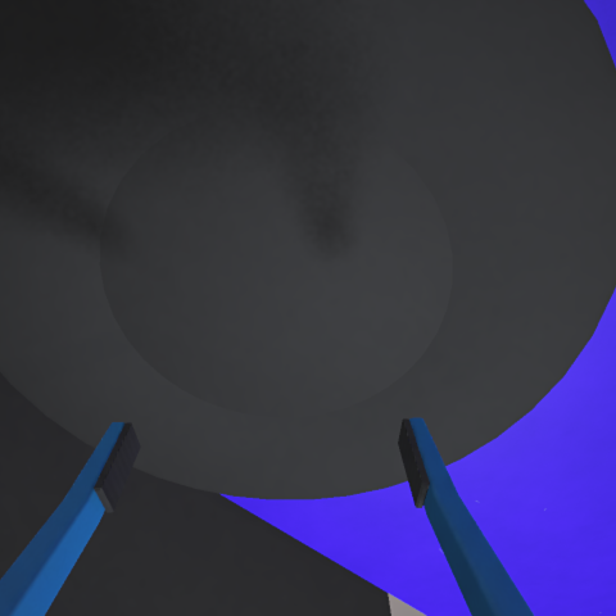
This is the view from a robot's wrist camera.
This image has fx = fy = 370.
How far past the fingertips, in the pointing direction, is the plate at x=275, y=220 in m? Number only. 0.071
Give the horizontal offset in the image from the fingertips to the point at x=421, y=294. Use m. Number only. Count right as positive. 0.064
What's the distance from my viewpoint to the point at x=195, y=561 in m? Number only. 0.443
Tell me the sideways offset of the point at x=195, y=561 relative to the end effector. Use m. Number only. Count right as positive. -0.116
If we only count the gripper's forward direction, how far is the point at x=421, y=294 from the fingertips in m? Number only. 0.069
